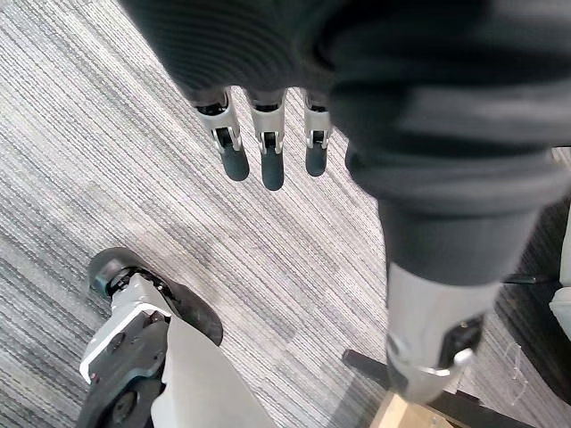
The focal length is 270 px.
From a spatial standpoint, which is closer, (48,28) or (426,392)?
(426,392)

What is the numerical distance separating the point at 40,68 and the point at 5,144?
116 mm

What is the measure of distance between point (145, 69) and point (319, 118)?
413 millimetres

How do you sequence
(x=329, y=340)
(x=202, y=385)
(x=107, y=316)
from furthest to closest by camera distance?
(x=329, y=340), (x=107, y=316), (x=202, y=385)

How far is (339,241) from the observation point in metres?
0.497

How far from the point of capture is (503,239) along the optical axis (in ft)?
0.172

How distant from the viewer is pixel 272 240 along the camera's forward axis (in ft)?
1.470

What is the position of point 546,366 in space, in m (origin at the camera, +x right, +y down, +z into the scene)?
(0.673, 0.389, 0.706)

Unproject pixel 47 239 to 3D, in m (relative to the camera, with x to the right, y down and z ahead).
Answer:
(-0.309, 0.024, 0.339)

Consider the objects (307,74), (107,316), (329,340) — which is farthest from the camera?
(329,340)

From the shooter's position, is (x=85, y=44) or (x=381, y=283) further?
(x=381, y=283)

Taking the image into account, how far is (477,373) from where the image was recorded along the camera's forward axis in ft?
1.873

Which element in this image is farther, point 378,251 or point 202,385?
point 378,251

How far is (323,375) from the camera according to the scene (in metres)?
0.452

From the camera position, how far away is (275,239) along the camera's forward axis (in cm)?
45.0

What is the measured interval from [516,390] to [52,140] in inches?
40.16

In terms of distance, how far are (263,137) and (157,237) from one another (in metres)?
0.310

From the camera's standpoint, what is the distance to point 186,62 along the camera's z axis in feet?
0.233

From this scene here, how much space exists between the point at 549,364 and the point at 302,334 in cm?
75.0

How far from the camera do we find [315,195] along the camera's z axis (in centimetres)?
48.9

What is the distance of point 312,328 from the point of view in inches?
17.93

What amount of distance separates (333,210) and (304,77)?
0.439 m

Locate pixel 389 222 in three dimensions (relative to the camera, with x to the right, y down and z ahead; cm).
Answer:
(2.2, 0.0, 6.2)
